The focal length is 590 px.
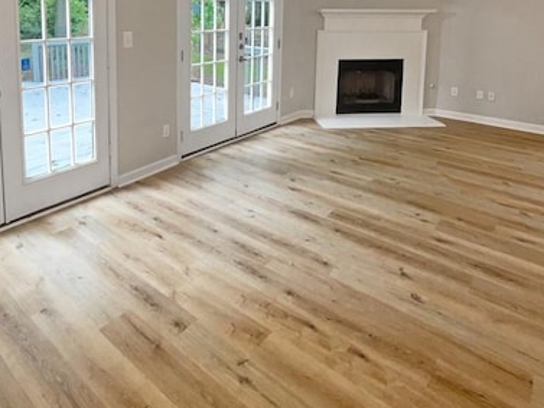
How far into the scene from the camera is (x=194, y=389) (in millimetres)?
2397

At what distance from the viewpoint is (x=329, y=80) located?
8.19 m

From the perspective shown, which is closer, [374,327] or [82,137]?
[374,327]

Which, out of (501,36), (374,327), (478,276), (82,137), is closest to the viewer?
(374,327)

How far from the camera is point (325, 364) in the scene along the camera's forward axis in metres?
2.65

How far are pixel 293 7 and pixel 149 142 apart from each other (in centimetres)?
327

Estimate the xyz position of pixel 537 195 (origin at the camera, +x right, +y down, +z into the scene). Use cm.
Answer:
(224, -6, 530)

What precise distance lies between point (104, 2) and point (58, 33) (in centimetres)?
54

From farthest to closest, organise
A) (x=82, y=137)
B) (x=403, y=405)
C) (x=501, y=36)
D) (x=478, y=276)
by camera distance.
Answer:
(x=501, y=36)
(x=82, y=137)
(x=478, y=276)
(x=403, y=405)

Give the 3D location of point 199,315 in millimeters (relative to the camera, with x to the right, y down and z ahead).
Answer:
(-372, 572, 3002)

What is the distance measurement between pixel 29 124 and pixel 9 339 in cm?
193

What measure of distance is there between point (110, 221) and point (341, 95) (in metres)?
4.96

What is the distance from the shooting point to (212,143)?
6.39 m

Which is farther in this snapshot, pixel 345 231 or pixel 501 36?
pixel 501 36

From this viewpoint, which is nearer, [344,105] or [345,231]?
[345,231]

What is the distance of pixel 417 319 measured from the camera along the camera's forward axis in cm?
310

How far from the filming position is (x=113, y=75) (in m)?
4.78

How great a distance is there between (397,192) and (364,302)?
7.00ft

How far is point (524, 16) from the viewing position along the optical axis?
7.60 metres

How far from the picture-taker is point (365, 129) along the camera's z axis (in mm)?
7688

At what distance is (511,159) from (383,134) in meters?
1.52

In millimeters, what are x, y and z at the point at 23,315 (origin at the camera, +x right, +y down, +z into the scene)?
(-1258, 562, 2879)

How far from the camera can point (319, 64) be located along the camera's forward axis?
8117mm
